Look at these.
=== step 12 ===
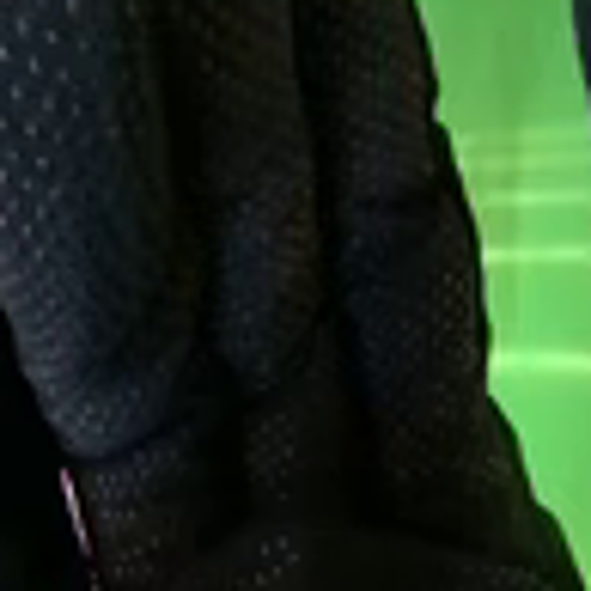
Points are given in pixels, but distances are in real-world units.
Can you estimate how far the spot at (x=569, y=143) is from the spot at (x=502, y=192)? approx. 8.2 cm
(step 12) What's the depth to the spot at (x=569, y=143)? approx. 79.9 cm
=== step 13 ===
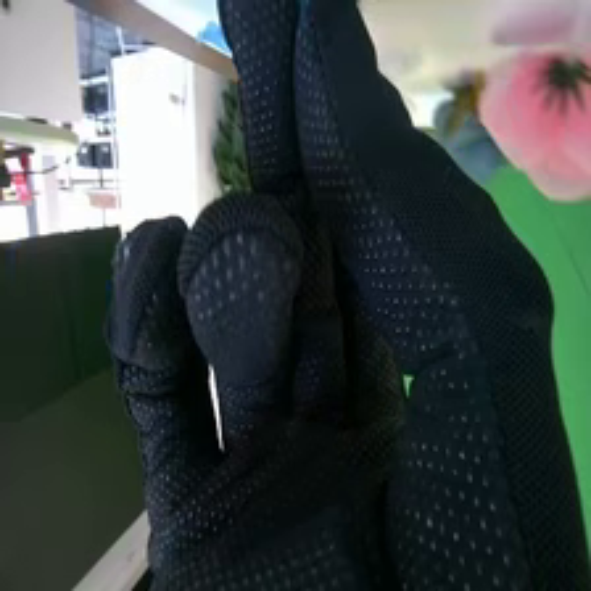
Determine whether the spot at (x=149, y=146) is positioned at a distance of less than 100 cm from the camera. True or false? false
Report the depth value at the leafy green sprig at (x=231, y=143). approx. 271.5 cm
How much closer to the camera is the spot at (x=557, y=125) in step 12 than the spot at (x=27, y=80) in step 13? 71.5 cm
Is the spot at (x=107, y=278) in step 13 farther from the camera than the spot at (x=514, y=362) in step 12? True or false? false
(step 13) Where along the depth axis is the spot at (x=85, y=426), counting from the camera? approx. 53.0 cm
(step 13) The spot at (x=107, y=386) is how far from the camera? approx. 56.1 cm
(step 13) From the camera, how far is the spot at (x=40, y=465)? approx. 47.5 cm
